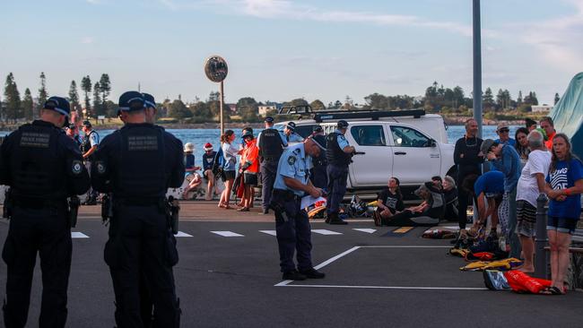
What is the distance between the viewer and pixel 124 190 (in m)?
7.30

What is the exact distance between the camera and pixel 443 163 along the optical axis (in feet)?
68.4

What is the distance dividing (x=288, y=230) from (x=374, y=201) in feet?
30.4

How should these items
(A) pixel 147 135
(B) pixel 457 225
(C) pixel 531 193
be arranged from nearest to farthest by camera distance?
1. (A) pixel 147 135
2. (C) pixel 531 193
3. (B) pixel 457 225

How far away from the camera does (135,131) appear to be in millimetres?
7328

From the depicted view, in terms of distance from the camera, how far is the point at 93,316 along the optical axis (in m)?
8.96

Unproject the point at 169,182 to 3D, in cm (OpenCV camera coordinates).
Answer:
(-97, 14, 756)

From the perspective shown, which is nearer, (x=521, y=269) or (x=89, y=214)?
(x=521, y=269)

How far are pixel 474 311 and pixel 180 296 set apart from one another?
121 inches

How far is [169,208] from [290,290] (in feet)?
11.1

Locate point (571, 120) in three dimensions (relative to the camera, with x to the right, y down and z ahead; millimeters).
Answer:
(5270, -818, 18031)

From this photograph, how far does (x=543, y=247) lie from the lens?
10570mm

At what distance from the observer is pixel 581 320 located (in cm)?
873

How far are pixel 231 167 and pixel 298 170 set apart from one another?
10.3 meters

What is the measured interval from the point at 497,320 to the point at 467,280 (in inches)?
100

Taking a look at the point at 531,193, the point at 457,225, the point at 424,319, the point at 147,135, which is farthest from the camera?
the point at 457,225

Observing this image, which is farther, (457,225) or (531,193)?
(457,225)

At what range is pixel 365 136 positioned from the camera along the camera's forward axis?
20.8 meters

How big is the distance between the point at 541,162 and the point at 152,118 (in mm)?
4899

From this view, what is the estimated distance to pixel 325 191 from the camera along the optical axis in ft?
62.1

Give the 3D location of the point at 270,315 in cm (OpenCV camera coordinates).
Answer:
(-20, 144, 905)

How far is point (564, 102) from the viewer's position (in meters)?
18.9

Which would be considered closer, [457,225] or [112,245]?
[112,245]
